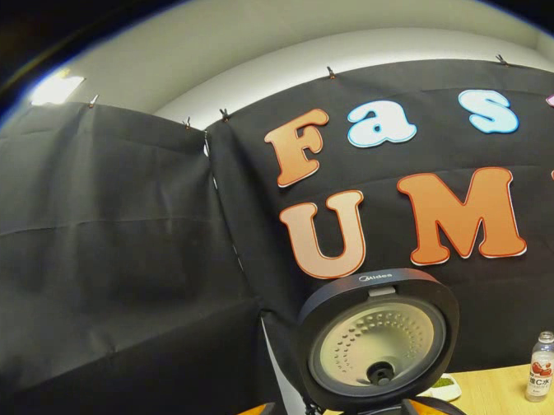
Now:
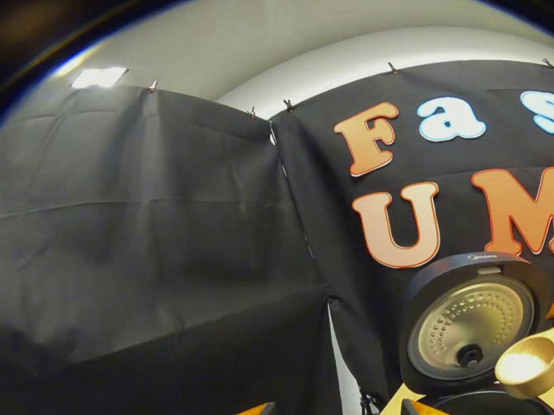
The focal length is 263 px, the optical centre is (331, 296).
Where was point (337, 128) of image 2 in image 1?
[267, 138]
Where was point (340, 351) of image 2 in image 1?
[277, 363]
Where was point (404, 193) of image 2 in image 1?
[329, 202]
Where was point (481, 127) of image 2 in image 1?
[412, 130]
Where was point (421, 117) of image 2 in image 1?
[351, 122]
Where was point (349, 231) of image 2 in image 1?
[278, 243]
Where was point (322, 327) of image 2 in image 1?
[256, 341]
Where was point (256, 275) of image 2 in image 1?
[183, 293]
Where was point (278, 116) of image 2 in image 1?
[213, 126]
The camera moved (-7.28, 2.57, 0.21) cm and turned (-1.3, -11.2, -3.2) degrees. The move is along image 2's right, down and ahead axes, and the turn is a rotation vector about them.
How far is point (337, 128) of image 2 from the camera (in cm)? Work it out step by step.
Same point in image 1: (267, 138)
Lens distortion: too large to triangulate
Estimated depth ≈ 89.9 cm
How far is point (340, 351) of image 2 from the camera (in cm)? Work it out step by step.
Same point in image 1: (277, 363)
Lens distortion: too large to triangulate
Estimated depth ≈ 117.9 cm
